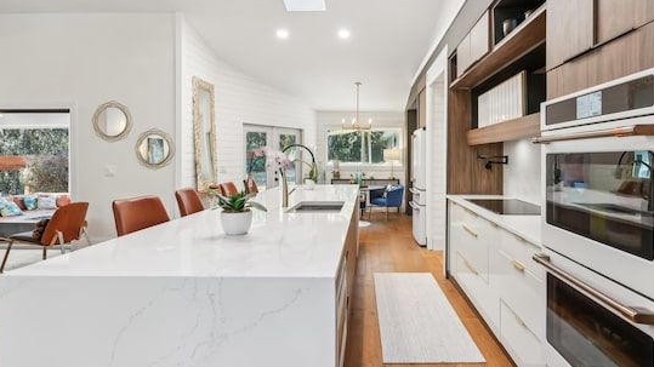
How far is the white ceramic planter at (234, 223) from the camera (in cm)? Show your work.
Endpoints: (220, 218), (252, 218)
Real size ≈ 16.1 cm
Size in pixels = 252 − 220 = 32 px
Focal length ≈ 360 px
Depth = focal length × real size ÷ size in pixels = 360 × 16.1 ÷ 32 = 181.1 cm
